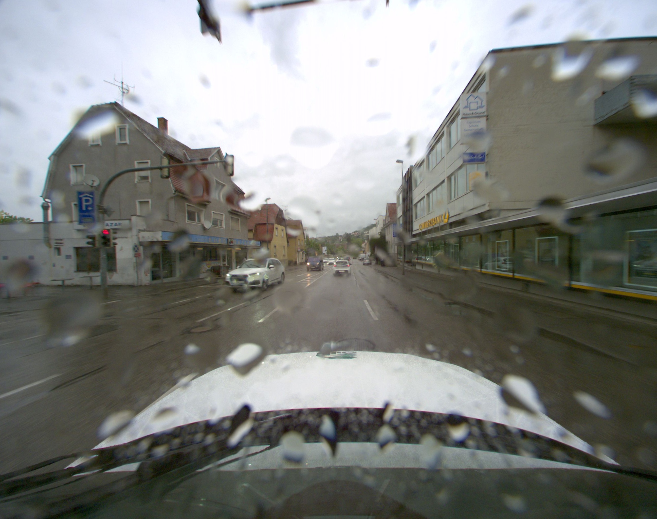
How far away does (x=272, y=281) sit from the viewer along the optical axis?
13835 mm

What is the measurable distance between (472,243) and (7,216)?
107 metres

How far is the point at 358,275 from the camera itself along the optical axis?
2319 cm

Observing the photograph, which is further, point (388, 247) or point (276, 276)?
point (388, 247)

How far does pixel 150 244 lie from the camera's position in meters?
15.1

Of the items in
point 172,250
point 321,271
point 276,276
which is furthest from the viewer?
point 321,271

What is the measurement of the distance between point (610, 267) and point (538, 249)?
1999mm

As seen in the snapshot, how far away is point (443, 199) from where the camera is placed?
712 inches

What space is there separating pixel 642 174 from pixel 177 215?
26173 millimetres

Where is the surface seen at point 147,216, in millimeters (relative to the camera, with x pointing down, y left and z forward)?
(-3081, 13850, 18336)

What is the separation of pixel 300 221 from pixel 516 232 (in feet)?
168

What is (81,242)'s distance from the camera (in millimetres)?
15468

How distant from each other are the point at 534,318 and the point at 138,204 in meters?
23.6

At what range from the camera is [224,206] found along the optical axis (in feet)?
81.6

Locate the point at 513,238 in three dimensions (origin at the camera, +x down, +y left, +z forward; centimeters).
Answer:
(-88, -837, 1139)

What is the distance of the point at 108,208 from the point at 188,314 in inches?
312

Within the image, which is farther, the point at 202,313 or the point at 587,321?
the point at 202,313

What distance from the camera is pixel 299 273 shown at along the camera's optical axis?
29026 mm

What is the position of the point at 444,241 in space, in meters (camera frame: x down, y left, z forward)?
(-1.14, -7.63, 16.79)

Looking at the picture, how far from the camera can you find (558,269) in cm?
778

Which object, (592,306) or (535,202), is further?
(535,202)

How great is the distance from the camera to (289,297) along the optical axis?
10.2 meters

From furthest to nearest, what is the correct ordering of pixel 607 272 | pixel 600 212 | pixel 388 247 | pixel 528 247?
pixel 388 247 → pixel 528 247 → pixel 607 272 → pixel 600 212
